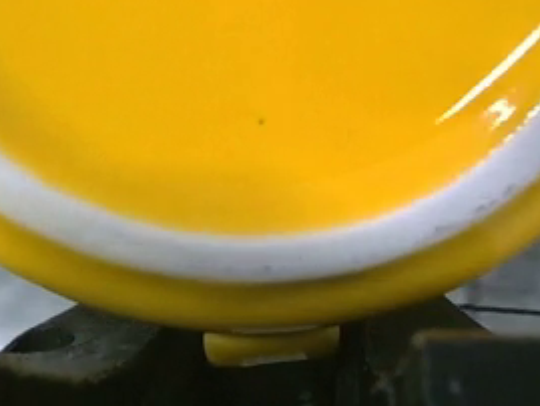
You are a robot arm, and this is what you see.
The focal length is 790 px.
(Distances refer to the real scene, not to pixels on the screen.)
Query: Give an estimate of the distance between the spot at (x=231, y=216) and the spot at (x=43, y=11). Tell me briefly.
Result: Roughly 2.6 cm in a straight line.
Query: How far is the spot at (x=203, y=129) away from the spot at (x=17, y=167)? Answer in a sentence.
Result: My estimate is 1.7 cm.
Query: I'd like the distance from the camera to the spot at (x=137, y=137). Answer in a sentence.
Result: That's 7.3 cm.
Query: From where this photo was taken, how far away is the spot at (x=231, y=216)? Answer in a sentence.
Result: I'd say 7.1 cm.
